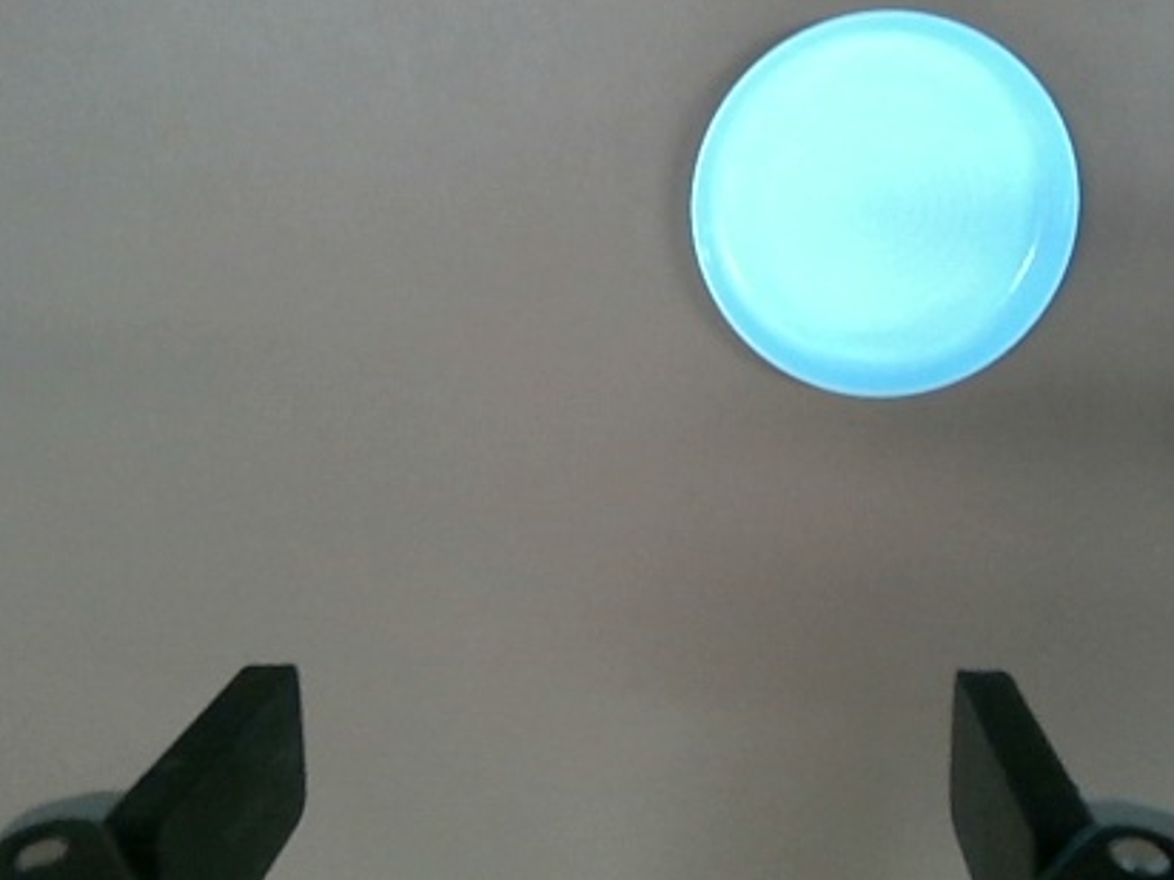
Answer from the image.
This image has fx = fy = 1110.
Question: Please work out how wide the blue plate is. Use a full sentence.
Answer: The blue plate measures 7.4 inches across.

Question: Tell me the distance from the viewpoint to the blue plate. Use a full sentence.
Answer: From the viewpoint of this photo, the blue plate is 21.4 inches away.

